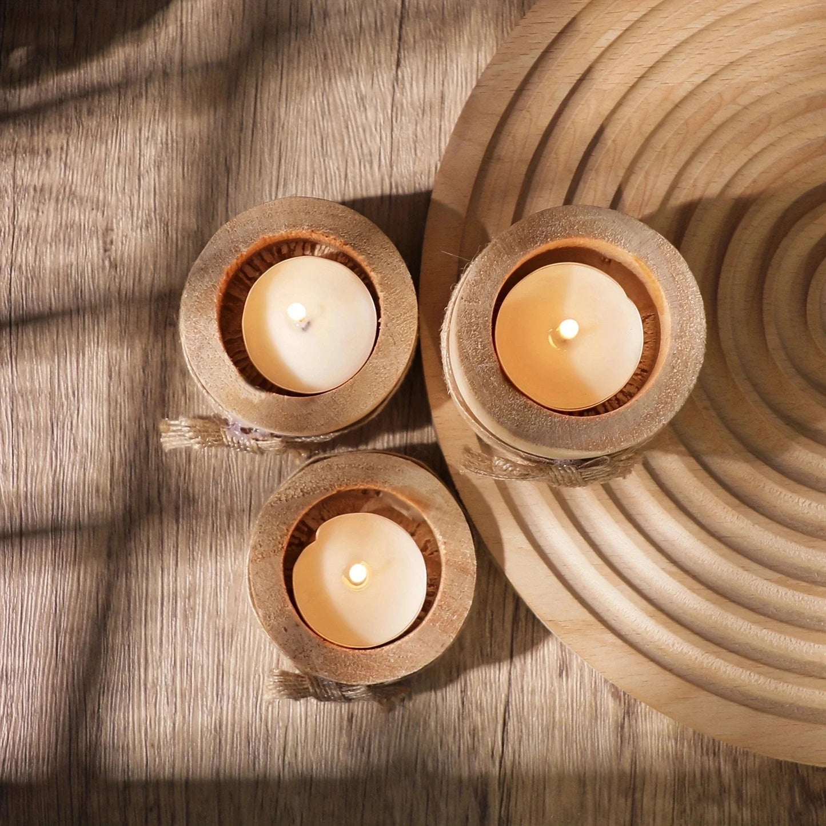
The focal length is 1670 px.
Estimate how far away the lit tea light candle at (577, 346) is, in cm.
44.6
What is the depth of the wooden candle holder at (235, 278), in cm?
44.3
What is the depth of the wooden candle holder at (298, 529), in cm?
45.4
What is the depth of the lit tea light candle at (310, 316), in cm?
45.1
